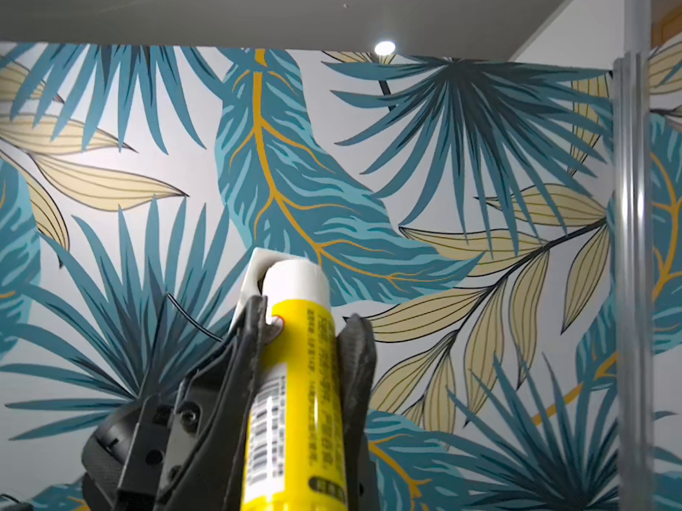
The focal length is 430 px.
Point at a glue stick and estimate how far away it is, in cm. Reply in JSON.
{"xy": [293, 510], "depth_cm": 8.8}
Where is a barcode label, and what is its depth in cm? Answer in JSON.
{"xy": [268, 414], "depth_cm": 10.4}
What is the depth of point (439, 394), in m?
0.67
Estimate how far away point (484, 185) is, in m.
0.67
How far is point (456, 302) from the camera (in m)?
0.67
